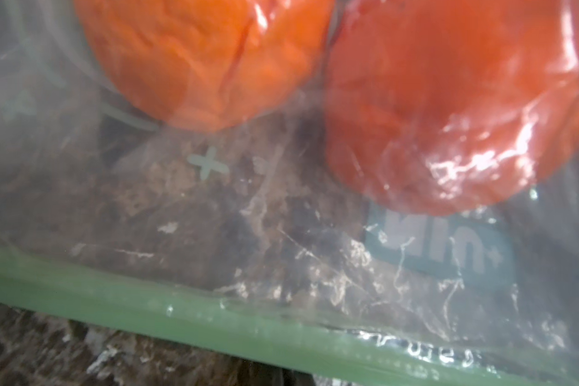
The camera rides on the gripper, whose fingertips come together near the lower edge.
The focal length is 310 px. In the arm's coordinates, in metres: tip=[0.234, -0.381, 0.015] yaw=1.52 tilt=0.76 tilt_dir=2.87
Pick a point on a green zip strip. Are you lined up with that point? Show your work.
Green zip strip: pixel (182, 314)
Spot straight below the gripper: (284, 378)
Gap right in the image ≈ -0.032 m
Gap up in the image ≈ 0.017 m
Image right, in the arm's axes = (cos(yaw), sin(yaw)) = (cos(1.52), sin(1.52)) = (0.051, 0.999)
Image up, in the arm's axes = (-sin(yaw), cos(yaw)) = (-0.999, 0.051)
Move = gap right × image right + gap up × image up = -0.032 × (0.051, 0.999) + 0.017 × (-0.999, 0.051) = (-0.019, -0.031) m
Target = tip + move = (0.234, -0.381) + (-0.019, -0.031) = (0.215, -0.412) m
Distance to move = √((-0.019)² + (-0.031)²) = 0.036 m
Lined up (within 0.02 m)? 0.036 ≥ 0.02, so no
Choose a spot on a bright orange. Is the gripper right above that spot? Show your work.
Bright orange: pixel (206, 6)
Spot straight below the gripper: (284, 378)
Gap right in the image ≈ -0.027 m
Gap up in the image ≈ 0.079 m
Image right, in the arm's axes = (cos(yaw), sin(yaw)) = (cos(1.52), sin(1.52)) = (0.051, 0.999)
Image up, in the arm's axes = (-sin(yaw), cos(yaw)) = (-0.999, 0.051)
Move = gap right × image right + gap up × image up = -0.027 × (0.051, 0.999) + 0.079 × (-0.999, 0.051) = (-0.080, -0.023) m
Target = tip + move = (0.234, -0.381) + (-0.080, -0.023) = (0.154, -0.404) m
Distance to move = √((-0.080)² + (-0.023)²) = 0.083 m
Lined up (within 0.02 m)? 0.083 ≥ 0.02, so no
